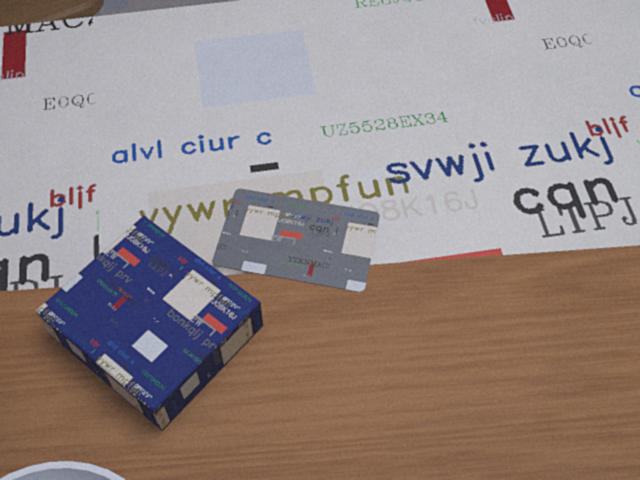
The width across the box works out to 3.4 in.
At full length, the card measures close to 3.4 in.
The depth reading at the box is 16.5 in.
